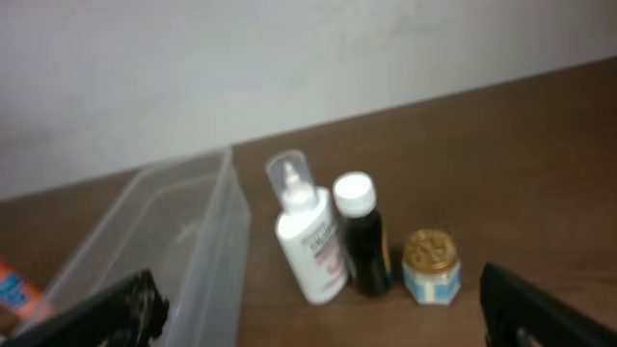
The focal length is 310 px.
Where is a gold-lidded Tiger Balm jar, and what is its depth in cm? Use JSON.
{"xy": [431, 264], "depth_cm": 23.1}
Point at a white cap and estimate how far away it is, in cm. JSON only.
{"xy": [354, 188], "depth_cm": 23.0}
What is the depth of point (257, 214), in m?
0.427
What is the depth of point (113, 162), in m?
0.715
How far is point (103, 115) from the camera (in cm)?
65.2
